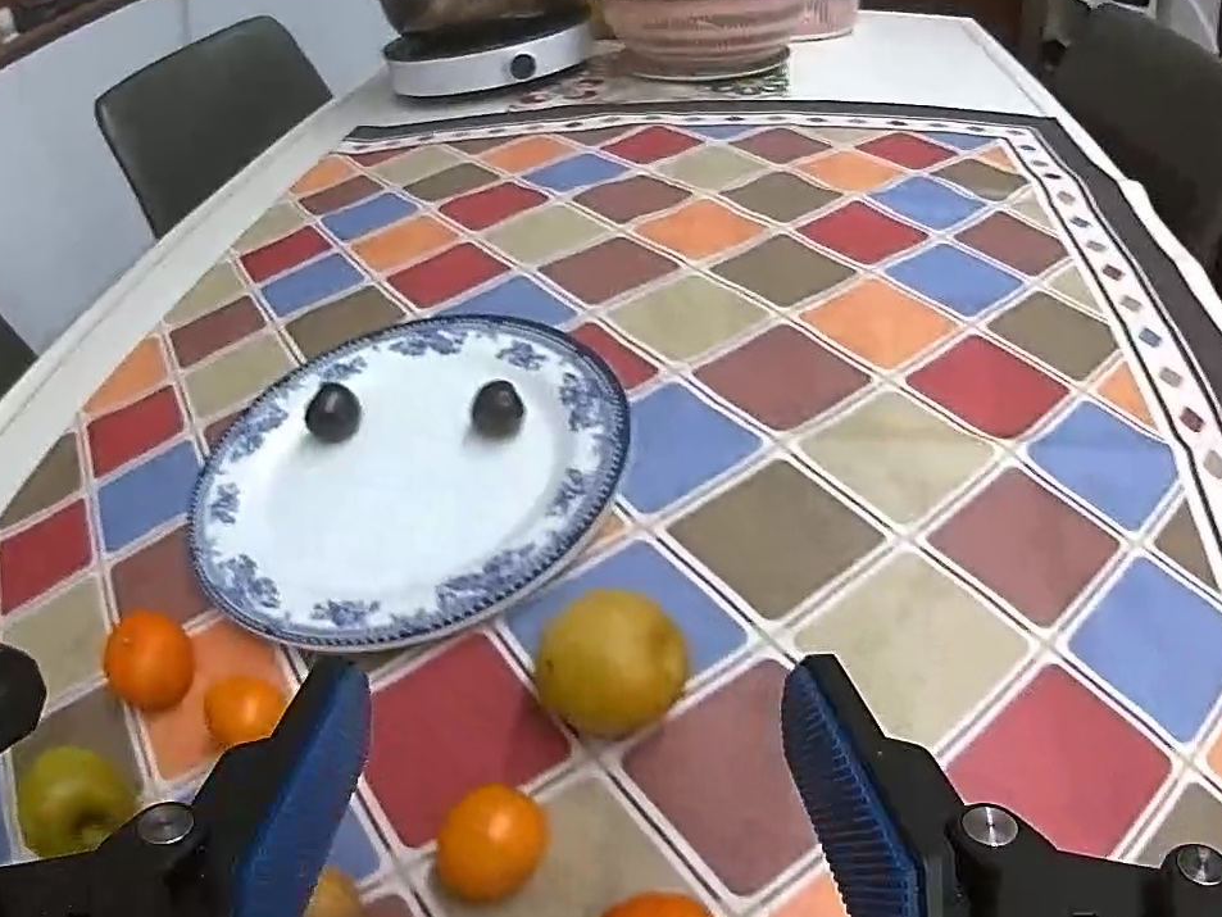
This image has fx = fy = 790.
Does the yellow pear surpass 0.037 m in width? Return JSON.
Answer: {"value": true}
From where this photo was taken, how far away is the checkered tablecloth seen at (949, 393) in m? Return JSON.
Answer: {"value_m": 0.360}
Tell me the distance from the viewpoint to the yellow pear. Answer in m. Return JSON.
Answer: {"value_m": 0.232}
